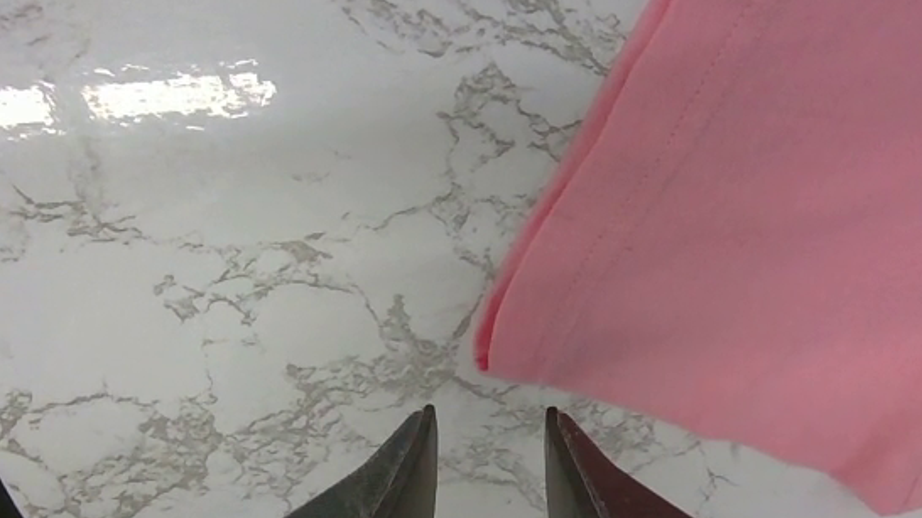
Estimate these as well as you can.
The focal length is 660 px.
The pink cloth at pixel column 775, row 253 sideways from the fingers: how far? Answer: right by 8.1 cm
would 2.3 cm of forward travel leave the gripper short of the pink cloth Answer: yes
